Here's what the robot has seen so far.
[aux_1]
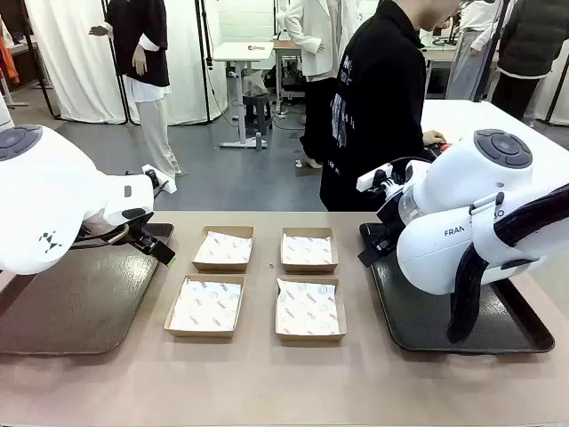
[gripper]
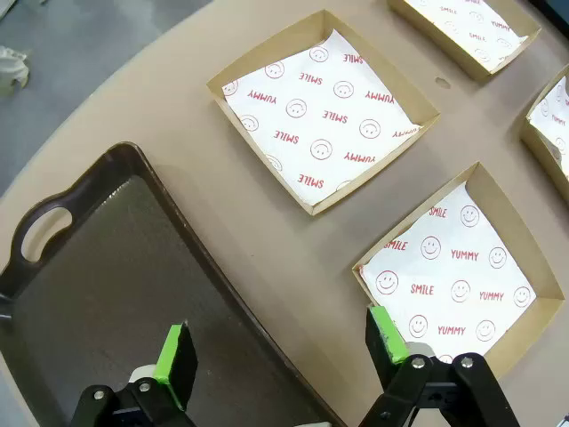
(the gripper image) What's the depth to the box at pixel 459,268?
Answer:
23.2 cm
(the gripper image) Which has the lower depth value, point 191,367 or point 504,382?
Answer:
Point 191,367
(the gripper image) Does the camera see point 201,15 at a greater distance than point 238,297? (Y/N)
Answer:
Y
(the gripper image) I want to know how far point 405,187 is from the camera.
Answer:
24.8 cm
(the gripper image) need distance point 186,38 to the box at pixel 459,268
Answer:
34.3 cm
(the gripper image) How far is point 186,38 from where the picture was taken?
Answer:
29.6 cm
